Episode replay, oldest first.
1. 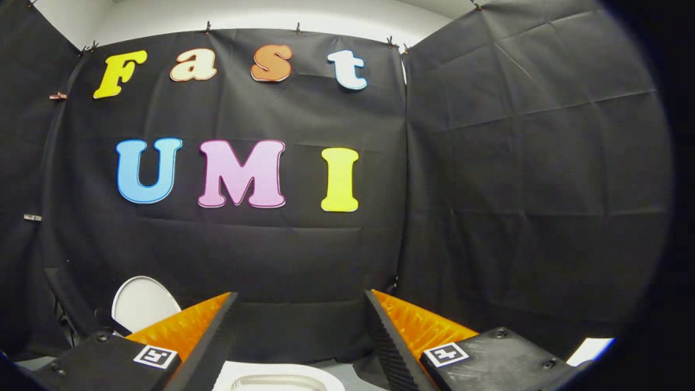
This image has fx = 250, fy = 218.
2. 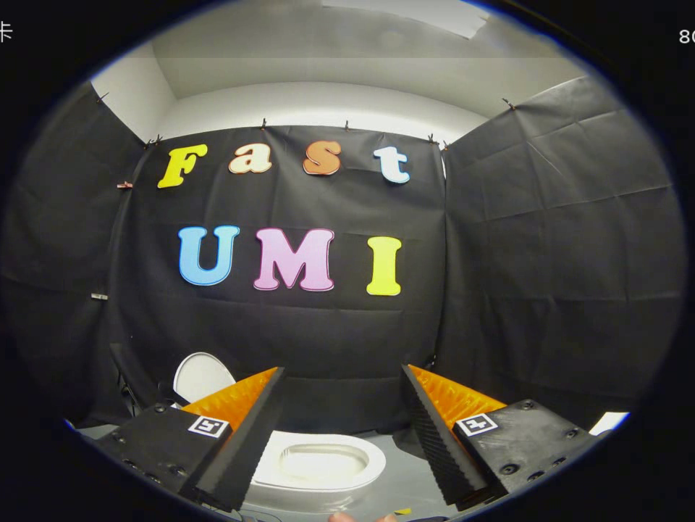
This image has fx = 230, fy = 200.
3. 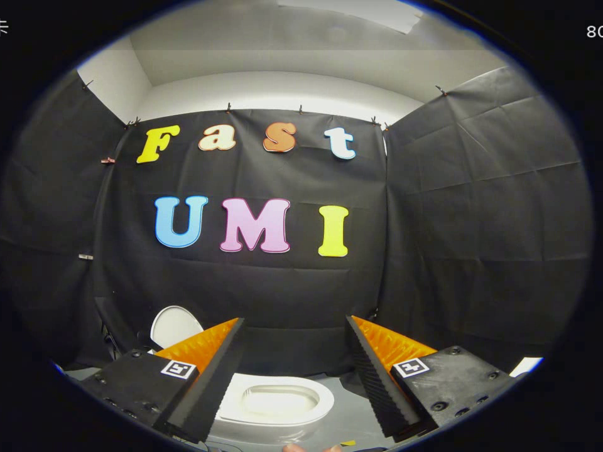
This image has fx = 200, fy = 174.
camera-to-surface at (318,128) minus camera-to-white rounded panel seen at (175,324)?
Just about 734 millimetres.

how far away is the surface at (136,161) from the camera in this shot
944 millimetres from the camera.

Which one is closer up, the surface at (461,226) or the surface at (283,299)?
The surface at (461,226) is nearer the lens.

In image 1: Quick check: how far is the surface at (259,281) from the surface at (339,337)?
Looks like 589 millimetres.

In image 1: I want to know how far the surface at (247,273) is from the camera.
Depth: 1010 millimetres.

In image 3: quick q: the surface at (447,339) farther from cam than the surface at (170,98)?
No

